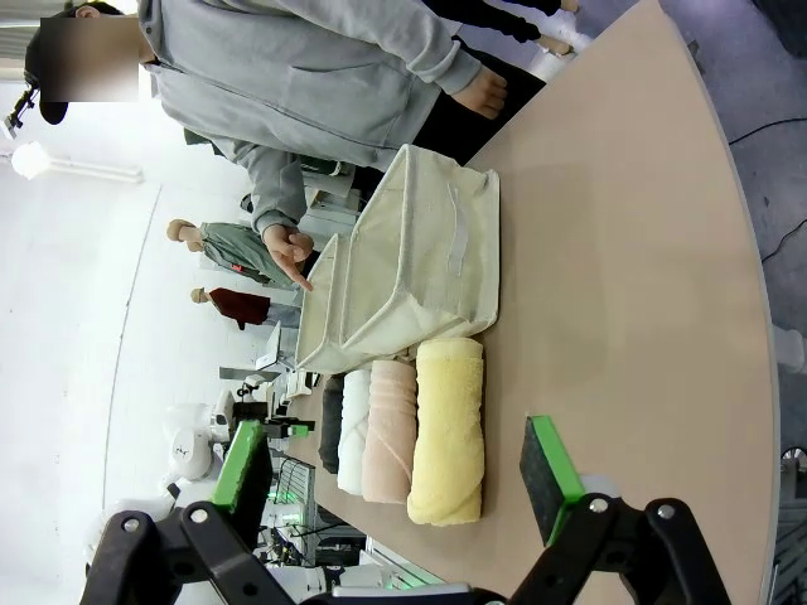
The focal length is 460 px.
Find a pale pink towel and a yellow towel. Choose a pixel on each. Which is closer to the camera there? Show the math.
Pale pink towel: at (391, 425), depth ≈ 64.5 cm
Yellow towel: at (449, 448), depth ≈ 48.0 cm
Compare the depths: 48.0 < 64.5
Closer to the camera: yellow towel
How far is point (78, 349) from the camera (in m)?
4.003
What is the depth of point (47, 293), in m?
3.998
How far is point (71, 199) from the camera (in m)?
4.438
